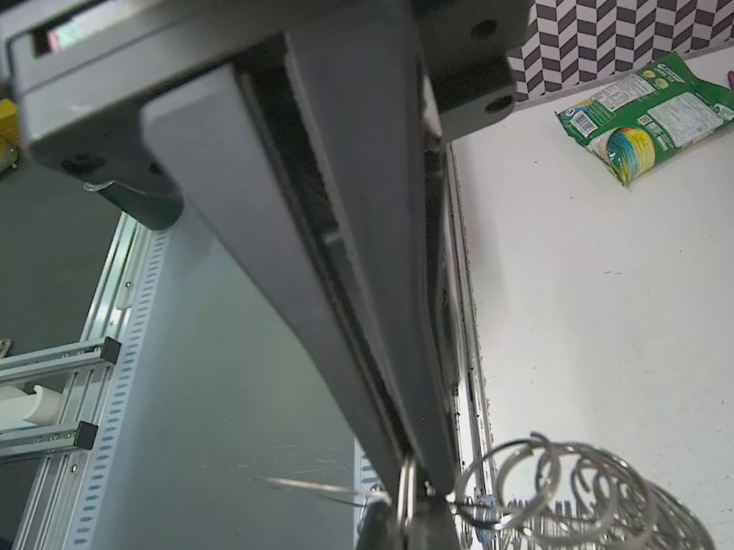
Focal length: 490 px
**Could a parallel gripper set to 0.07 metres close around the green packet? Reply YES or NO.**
NO

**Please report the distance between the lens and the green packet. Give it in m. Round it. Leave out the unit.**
0.57

